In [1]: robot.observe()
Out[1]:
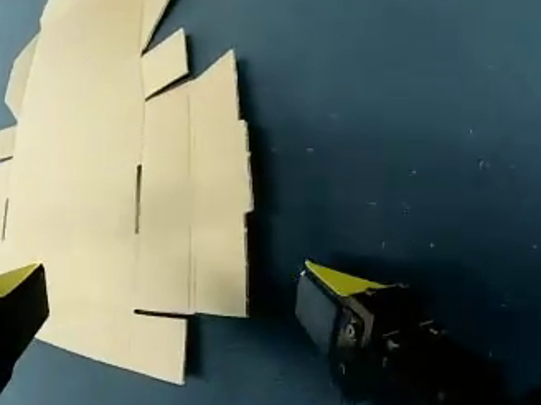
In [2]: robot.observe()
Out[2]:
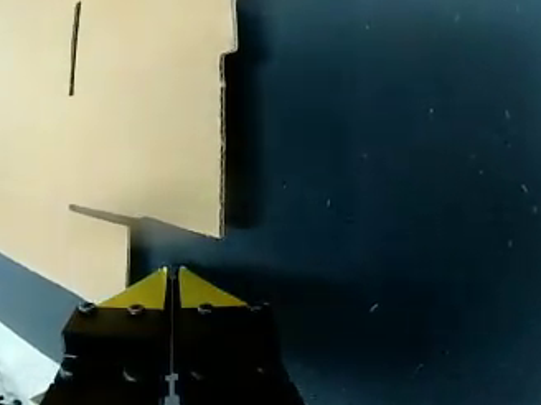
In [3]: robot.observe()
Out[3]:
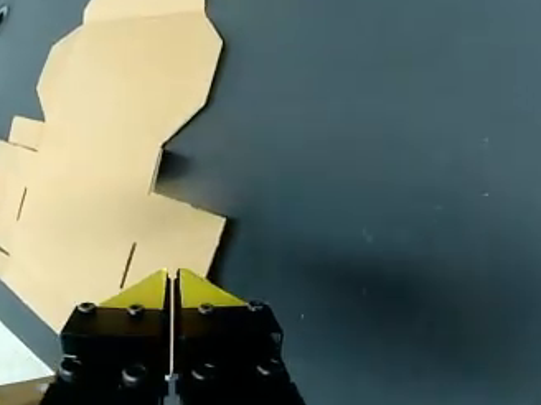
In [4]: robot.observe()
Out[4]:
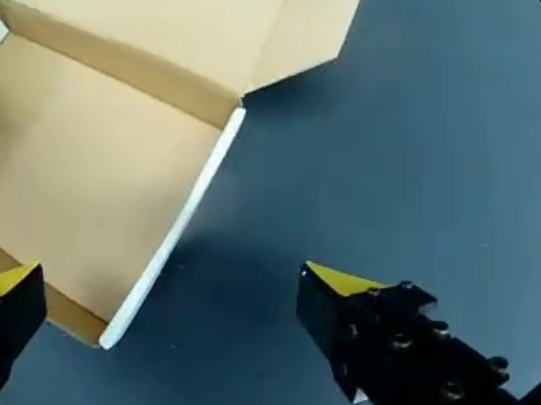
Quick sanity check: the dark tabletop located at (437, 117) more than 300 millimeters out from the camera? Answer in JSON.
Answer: {"estimate": false}
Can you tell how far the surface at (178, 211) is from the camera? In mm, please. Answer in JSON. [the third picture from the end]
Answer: {"estimate_mm": 103}
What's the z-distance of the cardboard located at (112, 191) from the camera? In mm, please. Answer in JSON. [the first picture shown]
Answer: {"estimate_mm": 214}
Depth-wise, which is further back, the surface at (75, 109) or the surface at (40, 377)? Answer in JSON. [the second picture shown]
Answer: {"estimate": "surface at (40, 377)"}
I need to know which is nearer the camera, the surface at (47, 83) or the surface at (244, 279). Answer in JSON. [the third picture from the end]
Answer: {"estimate": "surface at (244, 279)"}
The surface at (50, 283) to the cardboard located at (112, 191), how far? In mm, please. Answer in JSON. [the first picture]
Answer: {"estimate_mm": 98}
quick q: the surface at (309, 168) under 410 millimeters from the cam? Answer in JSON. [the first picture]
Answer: {"estimate": true}
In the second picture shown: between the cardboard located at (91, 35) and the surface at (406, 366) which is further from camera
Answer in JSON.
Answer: {"estimate": "cardboard located at (91, 35)"}
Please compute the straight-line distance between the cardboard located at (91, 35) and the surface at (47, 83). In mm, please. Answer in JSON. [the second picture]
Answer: {"estimate_mm": 37}
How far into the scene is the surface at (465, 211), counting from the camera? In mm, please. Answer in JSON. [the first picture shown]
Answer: {"estimate_mm": 133}
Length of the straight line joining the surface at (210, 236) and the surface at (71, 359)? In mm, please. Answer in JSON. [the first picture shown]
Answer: {"estimate_mm": 147}
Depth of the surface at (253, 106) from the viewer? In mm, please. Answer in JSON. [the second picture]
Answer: {"estimate_mm": 97}
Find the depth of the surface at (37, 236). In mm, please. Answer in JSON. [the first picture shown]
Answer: {"estimate_mm": 245}
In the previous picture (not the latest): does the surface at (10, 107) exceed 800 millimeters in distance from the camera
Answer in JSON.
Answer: {"estimate": false}
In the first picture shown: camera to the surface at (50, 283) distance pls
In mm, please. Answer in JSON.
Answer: {"estimate_mm": 226}
